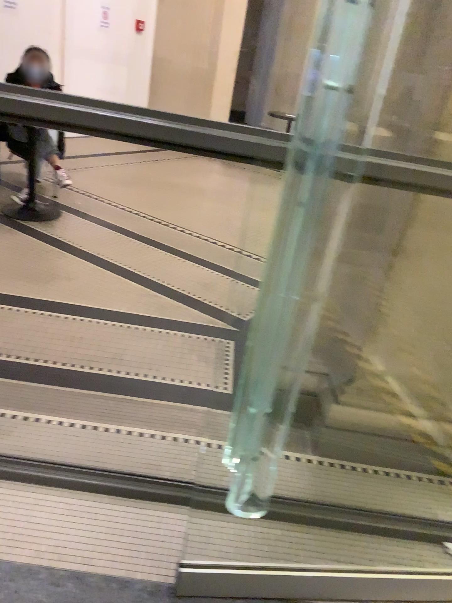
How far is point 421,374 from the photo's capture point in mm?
1874

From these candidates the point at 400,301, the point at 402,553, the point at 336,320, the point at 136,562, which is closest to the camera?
the point at 136,562

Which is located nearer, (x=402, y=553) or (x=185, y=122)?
(x=185, y=122)

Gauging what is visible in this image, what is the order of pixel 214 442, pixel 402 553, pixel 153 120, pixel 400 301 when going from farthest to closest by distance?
pixel 214 442 → pixel 400 301 → pixel 402 553 → pixel 153 120

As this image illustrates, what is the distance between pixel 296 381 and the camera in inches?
41.9

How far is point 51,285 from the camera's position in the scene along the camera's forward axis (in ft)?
4.41

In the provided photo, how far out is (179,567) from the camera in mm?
1303

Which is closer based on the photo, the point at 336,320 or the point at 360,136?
the point at 360,136

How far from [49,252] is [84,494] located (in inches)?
30.9

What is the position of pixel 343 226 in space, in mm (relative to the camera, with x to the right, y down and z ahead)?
(437, -254, 1841)

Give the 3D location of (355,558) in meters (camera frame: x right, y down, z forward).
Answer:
(0.39, 0.80, 1.51)

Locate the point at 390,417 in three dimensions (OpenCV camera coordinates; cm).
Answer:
(63, 47, 191)

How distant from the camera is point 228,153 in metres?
1.16

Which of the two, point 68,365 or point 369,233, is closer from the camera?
point 68,365

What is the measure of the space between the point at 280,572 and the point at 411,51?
63.2 inches

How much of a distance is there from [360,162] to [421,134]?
26.3 inches

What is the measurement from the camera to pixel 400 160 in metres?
1.17

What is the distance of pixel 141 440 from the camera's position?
1.85 meters

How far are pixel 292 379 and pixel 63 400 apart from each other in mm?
1098

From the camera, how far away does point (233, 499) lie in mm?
1313

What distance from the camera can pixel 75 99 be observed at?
3.82 ft

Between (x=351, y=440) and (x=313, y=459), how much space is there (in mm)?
164

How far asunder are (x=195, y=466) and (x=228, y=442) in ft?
1.46
